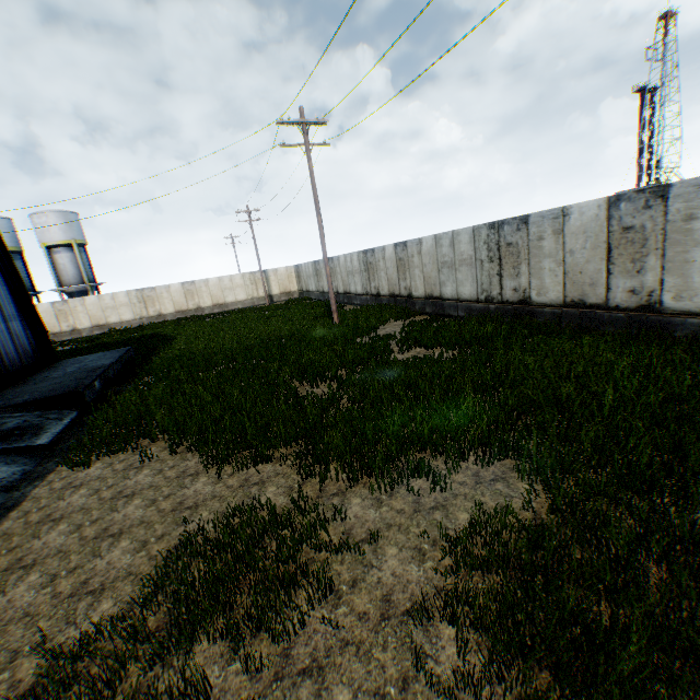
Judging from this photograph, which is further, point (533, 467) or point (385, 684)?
point (533, 467)

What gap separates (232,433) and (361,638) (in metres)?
4.90

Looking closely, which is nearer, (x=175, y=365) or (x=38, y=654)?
(x=38, y=654)

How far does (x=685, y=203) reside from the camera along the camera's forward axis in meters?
7.61

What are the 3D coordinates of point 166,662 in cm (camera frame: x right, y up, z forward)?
(-164, -279, 313)

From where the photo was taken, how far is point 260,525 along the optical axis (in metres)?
4.41

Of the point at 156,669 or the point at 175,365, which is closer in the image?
the point at 156,669

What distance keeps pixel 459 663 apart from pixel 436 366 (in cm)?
675

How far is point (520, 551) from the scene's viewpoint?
3572 millimetres

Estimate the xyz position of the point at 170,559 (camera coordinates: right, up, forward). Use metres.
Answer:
(-2.22, -2.58, 4.32)

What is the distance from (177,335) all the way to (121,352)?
5.37m

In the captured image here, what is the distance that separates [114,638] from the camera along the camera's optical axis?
3.40 metres

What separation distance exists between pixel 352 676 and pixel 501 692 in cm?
112

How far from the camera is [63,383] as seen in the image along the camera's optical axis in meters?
11.9

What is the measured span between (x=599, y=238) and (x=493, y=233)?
3.76 m

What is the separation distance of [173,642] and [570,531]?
3.91m

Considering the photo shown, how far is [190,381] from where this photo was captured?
1168 centimetres

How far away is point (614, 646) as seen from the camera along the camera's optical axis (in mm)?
2561

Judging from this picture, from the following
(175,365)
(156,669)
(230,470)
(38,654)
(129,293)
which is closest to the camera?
(156,669)

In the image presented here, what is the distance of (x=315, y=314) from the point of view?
74.2 feet

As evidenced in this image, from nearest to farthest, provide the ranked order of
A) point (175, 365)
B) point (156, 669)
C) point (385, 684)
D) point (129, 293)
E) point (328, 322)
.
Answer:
point (385, 684) < point (156, 669) < point (175, 365) < point (328, 322) < point (129, 293)

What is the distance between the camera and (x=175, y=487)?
5.87 m

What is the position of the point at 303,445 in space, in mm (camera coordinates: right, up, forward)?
(-875, -1801, 6586)
